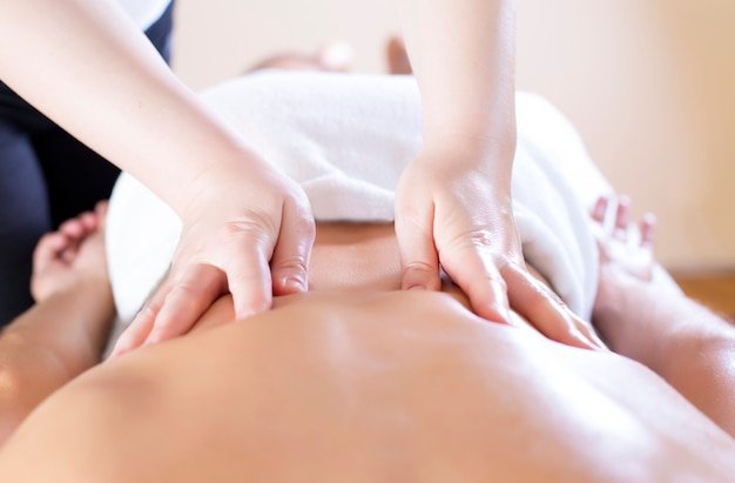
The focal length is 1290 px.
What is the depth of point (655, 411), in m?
0.81
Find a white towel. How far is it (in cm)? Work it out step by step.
Location: (368, 170)
Edges: (125, 174), (607, 185)
Span in the image = √((607 - 125)² + (185 - 174)²) = 482 px
Physical span ≈ 44.0 cm
Distance = focal length · physical span / span in the image = 1290 · 44.0 / 482 = 117.8 cm
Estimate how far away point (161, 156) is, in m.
0.97
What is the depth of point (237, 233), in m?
0.91
